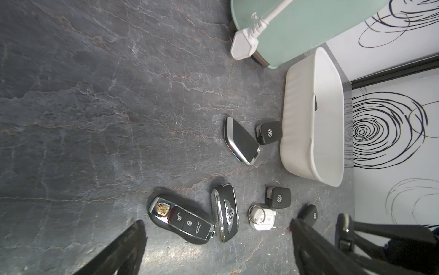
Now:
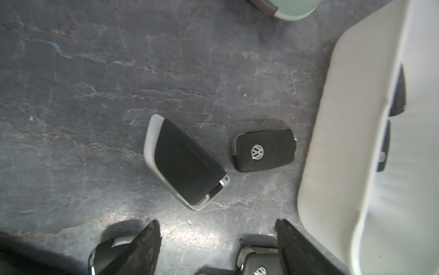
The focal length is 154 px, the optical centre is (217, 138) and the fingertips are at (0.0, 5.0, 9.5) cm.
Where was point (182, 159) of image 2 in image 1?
[243, 138]
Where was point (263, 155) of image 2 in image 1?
[272, 134]
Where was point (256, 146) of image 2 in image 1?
[269, 130]
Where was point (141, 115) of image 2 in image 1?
[219, 118]
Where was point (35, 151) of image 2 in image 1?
[179, 140]
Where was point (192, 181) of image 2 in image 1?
[247, 149]
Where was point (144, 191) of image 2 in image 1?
[224, 160]
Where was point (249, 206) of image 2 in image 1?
[266, 165]
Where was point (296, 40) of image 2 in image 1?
[271, 76]
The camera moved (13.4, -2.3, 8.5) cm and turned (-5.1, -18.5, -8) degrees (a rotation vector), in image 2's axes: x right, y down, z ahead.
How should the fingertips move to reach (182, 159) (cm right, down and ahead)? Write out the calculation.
Match in image 1: (243, 138)
Lens distortion: small
Corrected for the turn = (243, 138) rotated by (5.1, 18.5, 8) degrees = (300, 131)
Shift in x = 300 - 182 = 118 px
Pixels from centre = 300 - 217 = 83 px
Depth = (focal length * move right - pixels from centre * move ahead) / shift = (154 * 13.4 - 83 * 8.5) / 118 = (2063.6 - 705.5) / 118 = 1358.1 / 118 = 11.5 cm
Right of the camera ≈ -2.6 cm
Down from the camera ≈ 1.4 cm
Offset = (right, down, depth) - fingertips = (-2.6, 1.4, 11.5) - (0.0, 5.0, 9.5) = (-2.6, -3.6, 2.0) cm
If I closed now, would that point be between the fingertips? no
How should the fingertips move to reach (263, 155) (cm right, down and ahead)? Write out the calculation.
Match in image 1: (272, 134)
Lens distortion: small
Corrected for the turn = (272, 134) rotated by (5.1, 18.5, 8) degrees = (339, 131)
Shift in x = 339 - 263 = 76 px
Pixels from centre = 339 - 217 = 122 px
Depth = (focal length * move right - pixels from centre * move ahead) / shift = (154 * 13.4 - 122 * 8.5) / 76 = (2063.6 - 1037) / 76 = 1026.6 / 76 = 13.5 cm
Right of the camera ≈ 4.0 cm
Down from the camera ≈ 1.3 cm
Offset = (right, down, depth) - fingertips = (4.0, 1.3, 13.5) - (0.0, 5.0, 9.5) = (4.0, -3.7, 4.0) cm
If I closed now, would that point be between the fingertips? no
